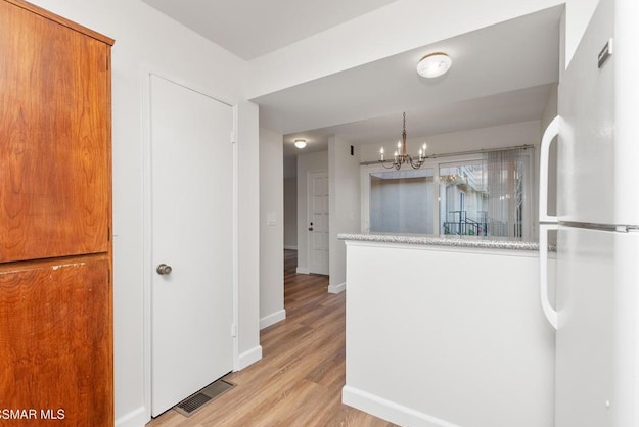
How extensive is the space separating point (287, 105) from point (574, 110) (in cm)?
213

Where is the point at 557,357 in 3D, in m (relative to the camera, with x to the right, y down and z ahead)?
(0.98, 0.59, 1.20)

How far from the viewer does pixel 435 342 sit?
1.68 metres

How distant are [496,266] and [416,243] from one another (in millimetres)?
409

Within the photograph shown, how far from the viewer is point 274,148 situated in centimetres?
349

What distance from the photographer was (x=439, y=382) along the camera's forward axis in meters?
1.67

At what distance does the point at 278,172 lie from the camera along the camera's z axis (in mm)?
3563

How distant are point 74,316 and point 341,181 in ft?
13.6

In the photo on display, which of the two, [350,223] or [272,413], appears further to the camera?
[350,223]

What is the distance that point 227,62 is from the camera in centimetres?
234

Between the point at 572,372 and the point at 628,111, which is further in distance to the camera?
the point at 572,372

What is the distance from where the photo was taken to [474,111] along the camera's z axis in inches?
146

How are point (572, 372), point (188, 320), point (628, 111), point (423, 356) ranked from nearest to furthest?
point (628, 111)
point (572, 372)
point (423, 356)
point (188, 320)

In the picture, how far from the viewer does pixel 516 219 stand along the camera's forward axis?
4.20 meters

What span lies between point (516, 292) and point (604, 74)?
1137mm

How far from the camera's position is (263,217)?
3469 mm

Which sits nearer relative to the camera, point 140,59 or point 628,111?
point 628,111

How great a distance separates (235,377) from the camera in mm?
2302

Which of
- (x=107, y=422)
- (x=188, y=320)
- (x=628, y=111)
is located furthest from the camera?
(x=188, y=320)

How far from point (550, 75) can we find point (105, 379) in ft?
10.2

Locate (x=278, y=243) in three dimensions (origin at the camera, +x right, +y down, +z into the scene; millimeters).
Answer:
(-510, 375, 3643)

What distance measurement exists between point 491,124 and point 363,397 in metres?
4.07

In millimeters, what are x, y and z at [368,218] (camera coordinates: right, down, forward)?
(927, 88, 5556)
